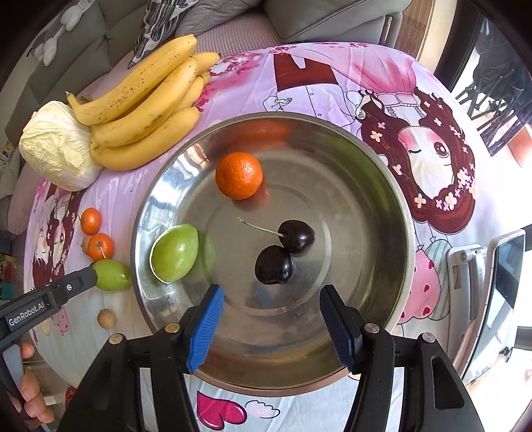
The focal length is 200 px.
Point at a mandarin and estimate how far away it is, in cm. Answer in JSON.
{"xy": [238, 174], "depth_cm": 15.1}
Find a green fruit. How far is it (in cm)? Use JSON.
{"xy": [174, 252], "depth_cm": 15.0}
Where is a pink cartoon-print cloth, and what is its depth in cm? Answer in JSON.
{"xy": [332, 76], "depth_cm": 20.3}
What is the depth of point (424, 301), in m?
0.134
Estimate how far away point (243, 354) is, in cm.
15.2
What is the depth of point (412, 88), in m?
0.176
